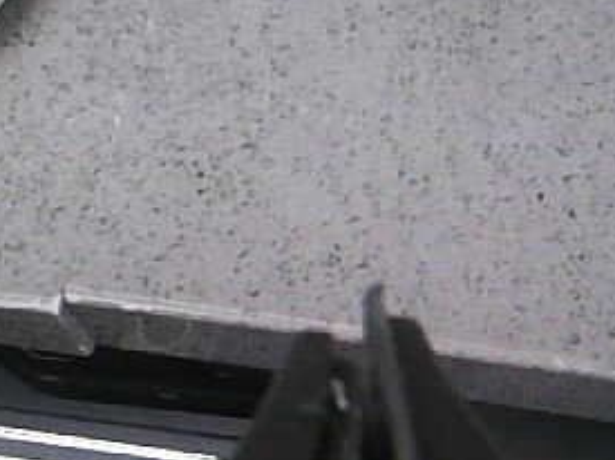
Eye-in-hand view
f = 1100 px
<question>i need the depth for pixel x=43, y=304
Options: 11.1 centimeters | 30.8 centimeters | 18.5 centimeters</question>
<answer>30.8 centimeters</answer>
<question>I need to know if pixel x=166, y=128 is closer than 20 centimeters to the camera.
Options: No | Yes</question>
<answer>No</answer>
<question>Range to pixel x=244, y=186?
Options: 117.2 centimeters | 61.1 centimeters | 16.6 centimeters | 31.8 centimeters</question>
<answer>31.8 centimeters</answer>
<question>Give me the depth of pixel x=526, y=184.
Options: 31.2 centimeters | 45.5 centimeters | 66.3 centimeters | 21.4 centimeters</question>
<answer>31.2 centimeters</answer>
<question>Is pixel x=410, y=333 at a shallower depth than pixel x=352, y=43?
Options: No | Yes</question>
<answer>Yes</answer>
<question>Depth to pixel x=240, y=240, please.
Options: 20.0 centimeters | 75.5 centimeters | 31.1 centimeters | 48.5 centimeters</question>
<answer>31.1 centimeters</answer>
